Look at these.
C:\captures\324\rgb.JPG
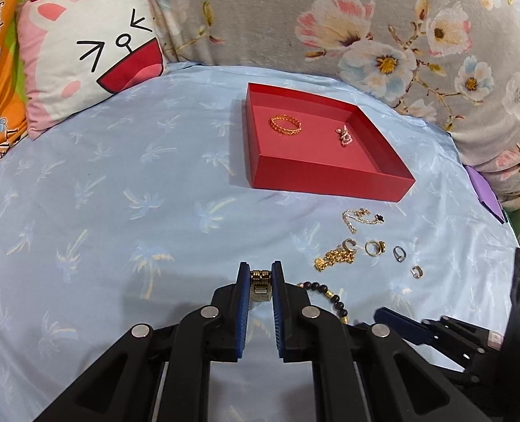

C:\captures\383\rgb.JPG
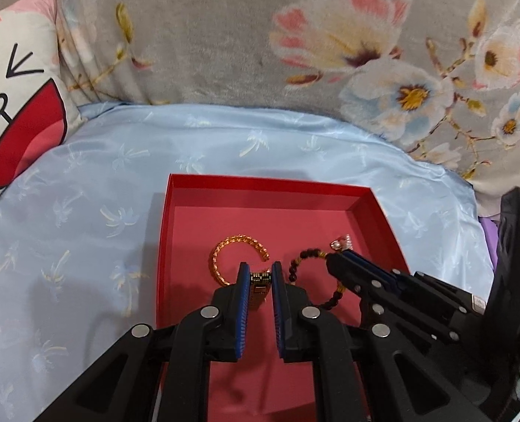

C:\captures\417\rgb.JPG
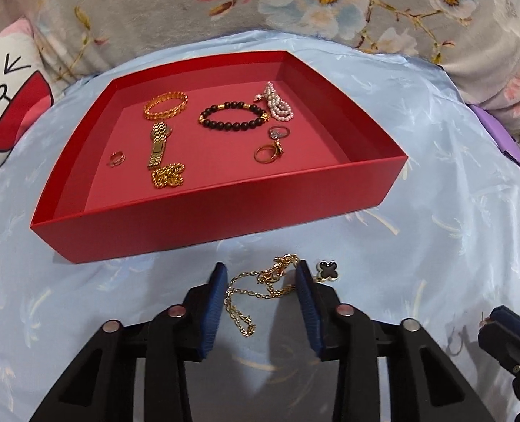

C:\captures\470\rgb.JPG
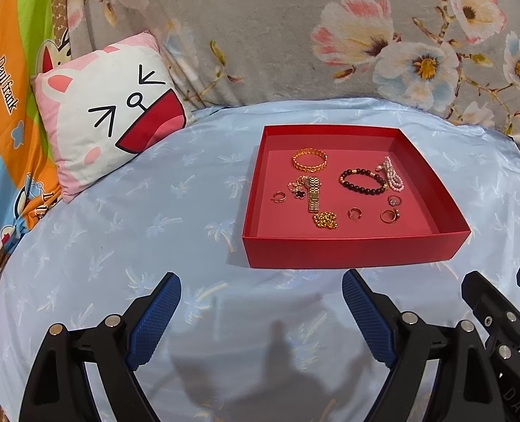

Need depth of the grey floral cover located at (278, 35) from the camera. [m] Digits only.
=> 0.379
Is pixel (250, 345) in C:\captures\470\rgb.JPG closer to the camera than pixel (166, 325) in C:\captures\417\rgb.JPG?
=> no
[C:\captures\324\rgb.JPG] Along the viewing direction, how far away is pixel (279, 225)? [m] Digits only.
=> 0.243
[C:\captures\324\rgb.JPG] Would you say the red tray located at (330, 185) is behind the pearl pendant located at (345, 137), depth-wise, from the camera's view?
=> no
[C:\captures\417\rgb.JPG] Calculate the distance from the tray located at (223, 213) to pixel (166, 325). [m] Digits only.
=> 0.066
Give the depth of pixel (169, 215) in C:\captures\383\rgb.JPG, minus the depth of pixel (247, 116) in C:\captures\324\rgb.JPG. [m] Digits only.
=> -0.150
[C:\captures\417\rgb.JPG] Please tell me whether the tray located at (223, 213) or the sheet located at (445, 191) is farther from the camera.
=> sheet
